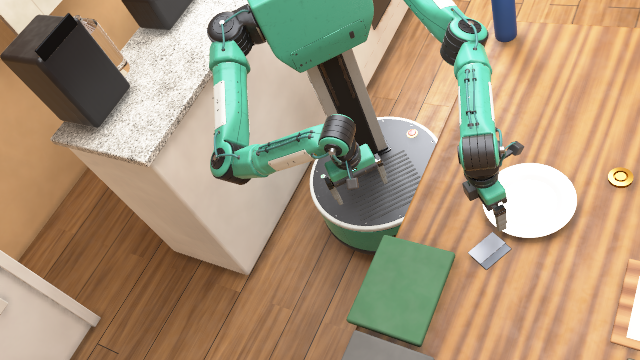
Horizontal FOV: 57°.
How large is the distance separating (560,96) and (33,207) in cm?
271.4

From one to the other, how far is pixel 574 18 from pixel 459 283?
2.003 metres

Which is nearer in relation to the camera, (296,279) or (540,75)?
(540,75)

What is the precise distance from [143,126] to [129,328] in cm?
109.7

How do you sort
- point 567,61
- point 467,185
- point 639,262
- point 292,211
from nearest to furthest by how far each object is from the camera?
1. point 467,185
2. point 639,262
3. point 567,61
4. point 292,211

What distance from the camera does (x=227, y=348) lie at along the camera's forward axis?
2.487 metres

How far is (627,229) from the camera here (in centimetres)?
147.6

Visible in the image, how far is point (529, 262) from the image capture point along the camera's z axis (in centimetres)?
150.5

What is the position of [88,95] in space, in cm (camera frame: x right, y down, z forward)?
(-80.5, -29.4, 206.0)

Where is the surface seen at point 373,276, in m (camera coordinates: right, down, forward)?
(0.144, 0.260, 1.595)

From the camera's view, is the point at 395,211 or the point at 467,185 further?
the point at 395,211

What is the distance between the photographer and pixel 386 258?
5.296 feet

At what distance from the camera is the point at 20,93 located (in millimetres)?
3021

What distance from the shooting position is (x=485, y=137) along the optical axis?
1.200 meters

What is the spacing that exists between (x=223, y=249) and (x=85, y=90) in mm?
844

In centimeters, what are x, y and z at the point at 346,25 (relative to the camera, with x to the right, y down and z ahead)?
(7.7, -44.7, 171.3)

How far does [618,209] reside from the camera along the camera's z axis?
1513 mm

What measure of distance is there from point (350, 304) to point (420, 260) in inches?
35.86

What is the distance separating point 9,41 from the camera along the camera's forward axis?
292.1 cm

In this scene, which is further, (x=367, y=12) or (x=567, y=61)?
(x=567, y=61)

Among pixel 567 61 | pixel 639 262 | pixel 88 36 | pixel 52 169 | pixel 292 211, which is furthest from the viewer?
pixel 52 169

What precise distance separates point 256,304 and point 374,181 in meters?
0.745

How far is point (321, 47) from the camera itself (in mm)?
1746
